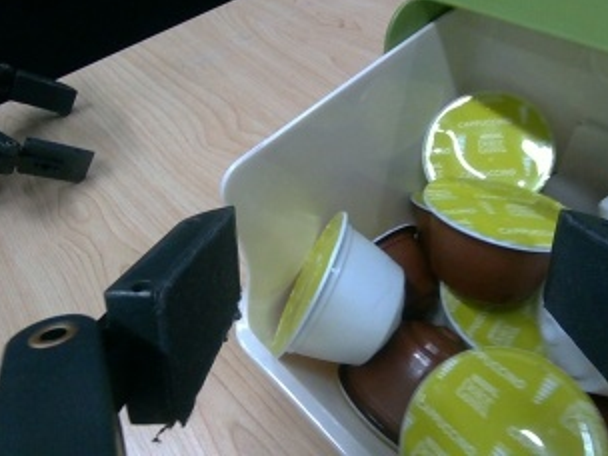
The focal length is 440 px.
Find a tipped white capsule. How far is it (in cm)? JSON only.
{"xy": [353, 299], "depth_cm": 12.9}
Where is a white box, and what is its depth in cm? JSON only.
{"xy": [327, 157], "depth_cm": 15.3}
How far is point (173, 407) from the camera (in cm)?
6.7
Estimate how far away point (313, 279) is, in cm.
13.6
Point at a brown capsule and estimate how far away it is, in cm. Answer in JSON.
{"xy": [487, 249], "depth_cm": 13.1}
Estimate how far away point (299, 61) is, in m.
0.375
